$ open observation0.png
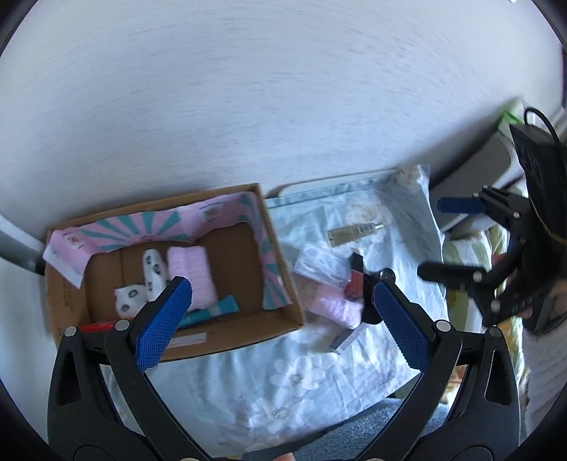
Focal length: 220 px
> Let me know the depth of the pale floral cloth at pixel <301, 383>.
26.4 cm
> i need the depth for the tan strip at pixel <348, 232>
38.1 cm
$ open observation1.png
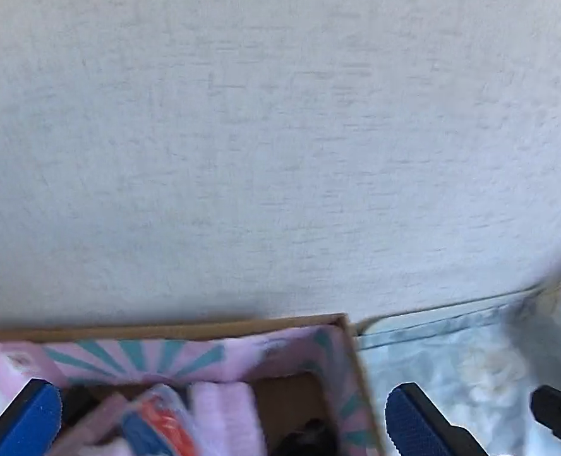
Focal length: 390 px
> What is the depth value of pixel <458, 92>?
21.3 cm
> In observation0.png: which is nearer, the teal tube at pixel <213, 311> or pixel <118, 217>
pixel <118, 217>
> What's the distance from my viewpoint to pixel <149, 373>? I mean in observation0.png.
22.4 cm
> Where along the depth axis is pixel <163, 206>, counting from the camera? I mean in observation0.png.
23.7 cm
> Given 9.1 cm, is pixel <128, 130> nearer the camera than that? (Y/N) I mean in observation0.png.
N
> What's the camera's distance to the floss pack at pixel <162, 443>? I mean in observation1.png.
25.4 cm
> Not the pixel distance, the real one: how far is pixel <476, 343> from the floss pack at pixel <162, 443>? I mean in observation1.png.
40.2 cm
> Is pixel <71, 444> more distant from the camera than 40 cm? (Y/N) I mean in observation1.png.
N
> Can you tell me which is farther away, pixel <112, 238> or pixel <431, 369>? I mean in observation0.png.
pixel <112, 238>
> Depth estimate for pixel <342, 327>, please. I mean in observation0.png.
31.1 cm
